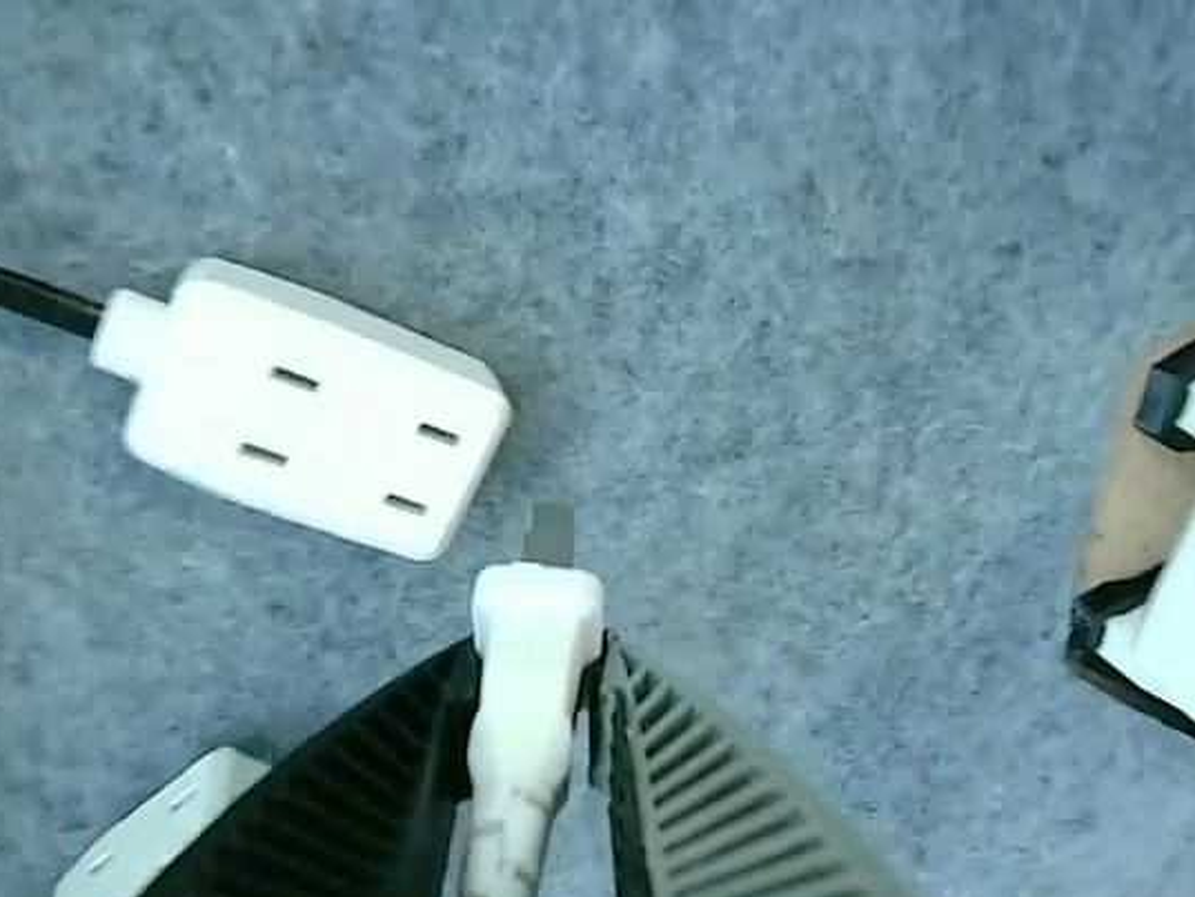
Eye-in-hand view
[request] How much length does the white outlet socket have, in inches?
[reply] 2.2 inches
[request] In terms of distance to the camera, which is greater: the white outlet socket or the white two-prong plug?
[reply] the white outlet socket
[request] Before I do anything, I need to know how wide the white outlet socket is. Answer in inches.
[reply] 1.3 inches
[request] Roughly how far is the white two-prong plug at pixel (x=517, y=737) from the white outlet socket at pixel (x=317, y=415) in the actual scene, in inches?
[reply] 2.2 inches
